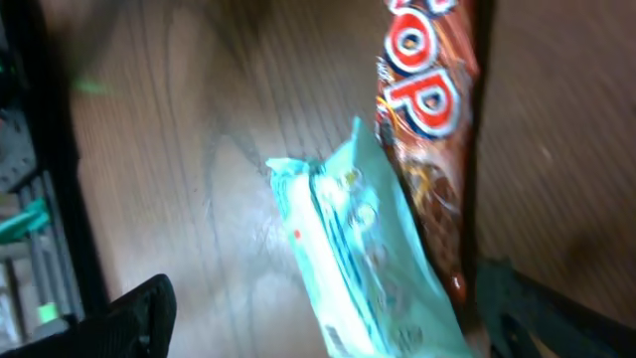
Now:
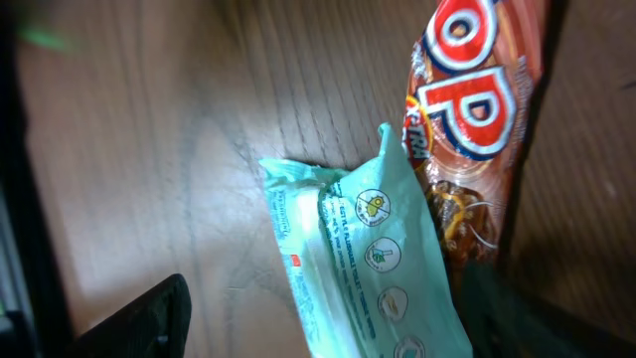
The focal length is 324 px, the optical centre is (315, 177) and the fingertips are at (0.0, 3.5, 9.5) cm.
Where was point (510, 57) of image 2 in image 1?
[450, 59]
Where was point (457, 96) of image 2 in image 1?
[414, 93]
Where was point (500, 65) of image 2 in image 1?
[444, 66]
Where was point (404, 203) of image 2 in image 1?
[376, 175]
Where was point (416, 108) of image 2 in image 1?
[384, 106]
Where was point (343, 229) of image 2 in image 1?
[330, 200]
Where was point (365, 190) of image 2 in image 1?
[343, 167]
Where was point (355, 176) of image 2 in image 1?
[336, 158]
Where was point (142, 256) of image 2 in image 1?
[174, 256]
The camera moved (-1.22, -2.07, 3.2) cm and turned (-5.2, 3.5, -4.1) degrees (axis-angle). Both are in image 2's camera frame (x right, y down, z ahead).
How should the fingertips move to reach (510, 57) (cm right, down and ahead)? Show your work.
Match in image 1: (450, 59)
Lens distortion: small
Corrected for the turn = (450, 59) rotated by (5.2, -3.5, 4.1) degrees = (441, 37)
Disparity in x = 441 - 510 = -69 px
Pixels from centre = 441 - 315 = 126 px
Depth = (focal length * move right - pixels from centre * move ahead) / disparity = (324 * (-1.22) - 126 * 3.2) / (-69) = (-395.28 - 403.2) / (-69) = -798.48 / (-69) = 11.6 cm
Right of the camera: about 7.1 cm
Down from the camera: about -4.4 cm
Offset = (right, down, depth) - fingertips = (7.1, -4.4, 11.6) - (0.0, 3.5, 9.5) = (7.1, -7.9, 2.1) cm
Between the fingers? no
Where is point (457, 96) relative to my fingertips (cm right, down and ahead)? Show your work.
Match in image 1: (414, 93)
Lens distortion: small
Corrected for the turn = (414, 93) rotated by (5.2, -3.5, 4.1) degrees = (402, 69)
Disparity in x = 402 - 457 = -55 px
Pixels from centre = 402 - 315 = 87 px
Depth = (focal length * move right - pixels from centre * move ahead) / disparity = (324 * (-1.22) - 87 * 3.2) / (-55) = (-395.28 - 278.4) / (-55) = -673.68 / (-55) = 12.2 cm
Right of the camera = (x - centre x) * depth / focal length = (457 - 315) * 12.2 / 324 = 5.3 cm
Down from the camera = (y - centre y) * depth / focal length = (96 - 177) * 12.2 / 324 = -3.0 cm
Offset = (right, down, depth) - fingertips = (5.3, -3.0, 12.2) - (0.0, 3.5, 9.5) = (5.3, -6.5, 2.7) cm
Between the fingers? no
